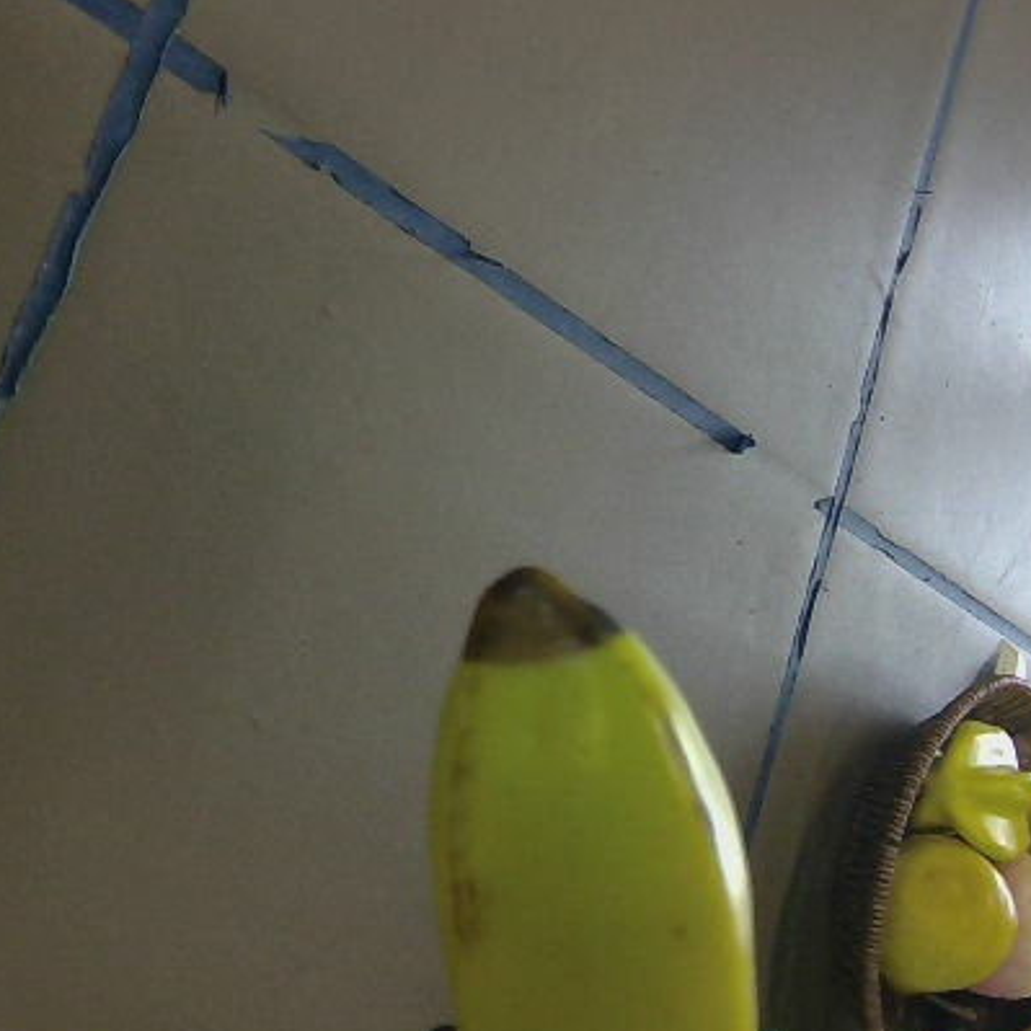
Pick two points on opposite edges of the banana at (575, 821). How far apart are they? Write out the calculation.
Actual size: about 3.5 cm
Endpoints: (431, 830), (733, 813)
Size in the image = sqrt((733 - 431)^2 + (830 - 813)^2) = 302 px
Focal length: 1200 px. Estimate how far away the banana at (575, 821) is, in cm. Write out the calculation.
Depth = focal length * actual size / size in the image = 1200 * 3.5 / 302 = 13.9 cm
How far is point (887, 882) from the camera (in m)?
0.572
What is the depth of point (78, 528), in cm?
31.5
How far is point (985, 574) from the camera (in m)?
0.718
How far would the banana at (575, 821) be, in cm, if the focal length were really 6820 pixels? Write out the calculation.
Depth = focal length * actual size / size in the image = 6820 * 3.5 / 302 = 79.0 cm
